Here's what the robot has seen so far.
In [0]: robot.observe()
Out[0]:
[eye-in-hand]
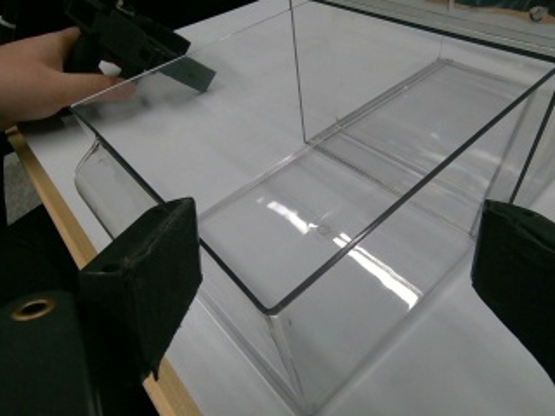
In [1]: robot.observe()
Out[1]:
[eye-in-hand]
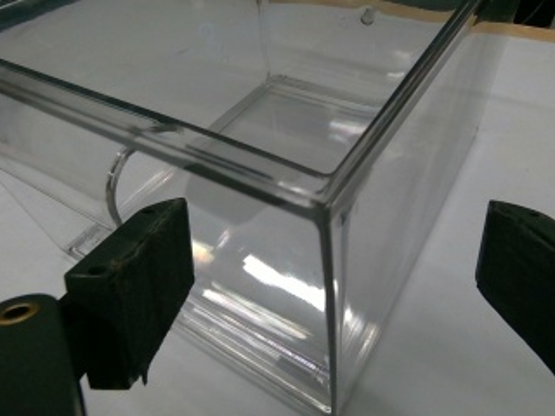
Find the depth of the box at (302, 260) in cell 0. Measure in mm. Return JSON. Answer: {"result_mm": 218}
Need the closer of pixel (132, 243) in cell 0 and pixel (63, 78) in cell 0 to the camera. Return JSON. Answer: {"result": "pixel (132, 243) in cell 0"}
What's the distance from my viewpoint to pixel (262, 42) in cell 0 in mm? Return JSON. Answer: {"result_mm": 230}
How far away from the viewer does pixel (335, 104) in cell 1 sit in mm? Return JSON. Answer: {"result_mm": 259}
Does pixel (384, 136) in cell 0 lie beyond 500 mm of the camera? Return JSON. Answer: {"result": false}
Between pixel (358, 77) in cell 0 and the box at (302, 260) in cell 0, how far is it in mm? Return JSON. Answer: {"result_mm": 124}
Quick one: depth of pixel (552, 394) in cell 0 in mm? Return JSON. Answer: {"result_mm": 151}
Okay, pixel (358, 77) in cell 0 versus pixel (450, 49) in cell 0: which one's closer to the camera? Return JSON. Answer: {"result": "pixel (450, 49) in cell 0"}
